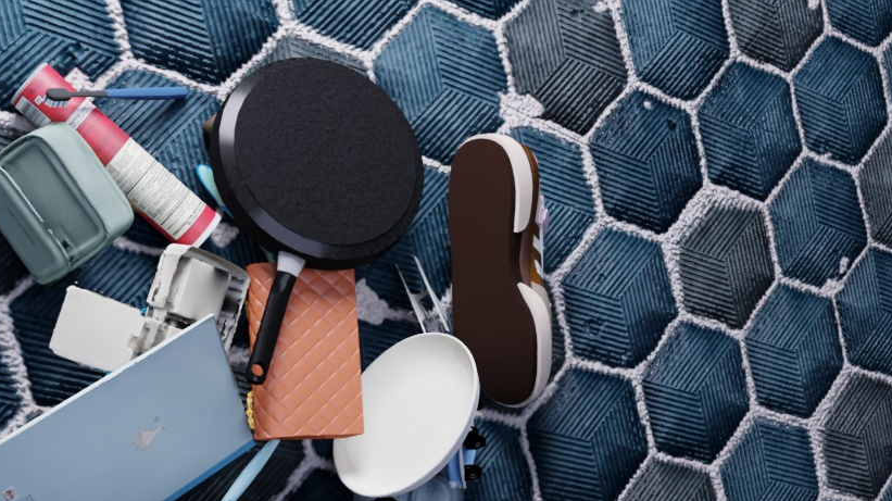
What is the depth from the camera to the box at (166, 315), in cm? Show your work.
Edges: (54, 325), (247, 292)
Physical size across the view ≈ 18.1 cm
Size in the image = √((247 - 54)² + (325 - 292)²) = 196 px
Focal length ≈ 1000 px
Distance from the camera = focal length × physical size / size in the image = 1000 × 18.1 / 196 = 92.3 cm
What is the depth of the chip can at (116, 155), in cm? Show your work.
Edges: (25, 80), (206, 238)
Physical size across the view ≈ 22.8 cm
Size in the image = √((206 - 25)² + (238 - 80)²) = 240 px
Distance from the camera = focal length × physical size / size in the image = 1000 × 22.8 / 240 = 95.0 cm
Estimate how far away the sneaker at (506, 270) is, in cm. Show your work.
Edges: (489, 133), (508, 407)
Physical size across the view ≈ 30.2 cm
Size in the image = √((508 - 489)² + (407 - 133)²) = 275 px
Distance from the camera = focal length × physical size / size in the image = 1000 × 30.2 / 275 = 109.8 cm
